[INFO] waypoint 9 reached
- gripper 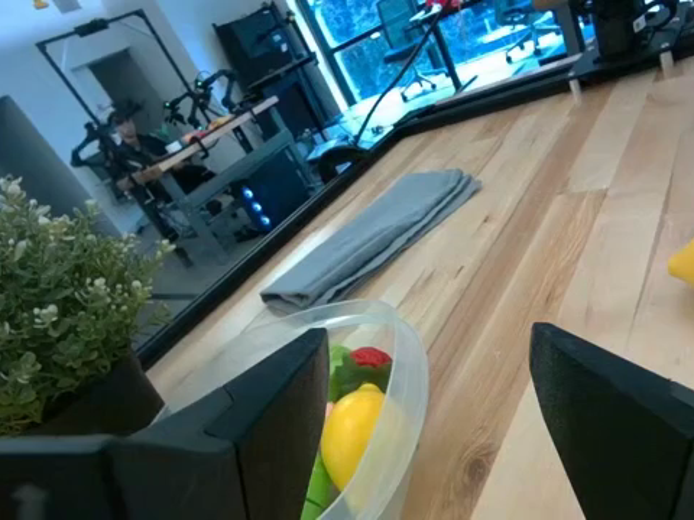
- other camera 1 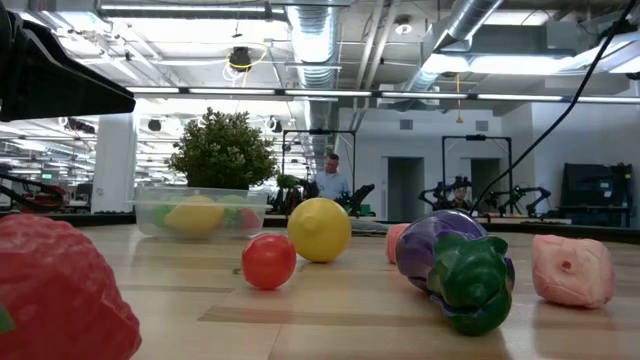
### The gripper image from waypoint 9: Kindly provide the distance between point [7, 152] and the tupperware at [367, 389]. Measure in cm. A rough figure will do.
440 centimetres

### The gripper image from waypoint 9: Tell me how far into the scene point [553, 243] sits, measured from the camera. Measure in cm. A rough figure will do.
35 centimetres

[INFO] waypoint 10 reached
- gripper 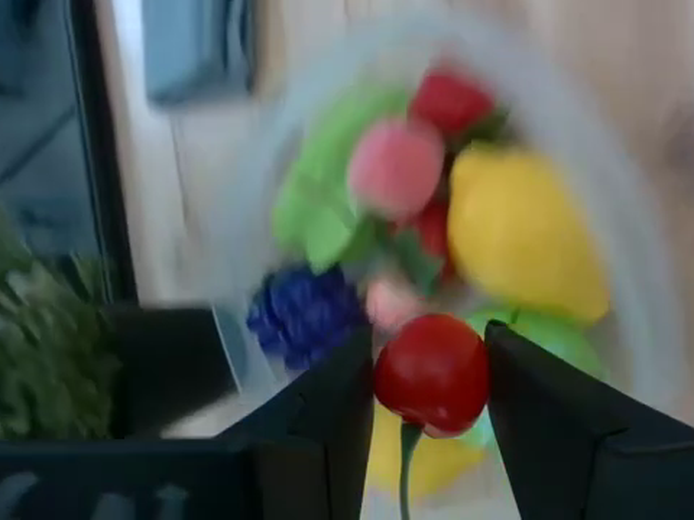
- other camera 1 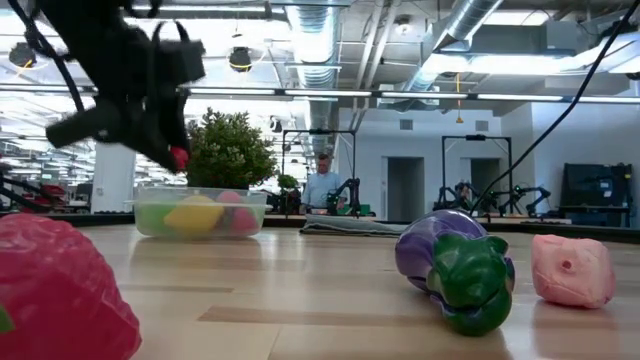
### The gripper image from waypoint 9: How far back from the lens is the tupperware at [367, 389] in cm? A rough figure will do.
24 centimetres

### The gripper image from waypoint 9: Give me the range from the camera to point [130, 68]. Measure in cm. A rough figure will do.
384 centimetres

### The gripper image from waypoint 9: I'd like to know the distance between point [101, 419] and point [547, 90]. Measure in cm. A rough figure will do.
65 centimetres

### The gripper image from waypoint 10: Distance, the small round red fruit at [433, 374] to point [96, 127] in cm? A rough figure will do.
42 centimetres

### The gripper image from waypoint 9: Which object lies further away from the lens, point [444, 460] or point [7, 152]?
point [7, 152]

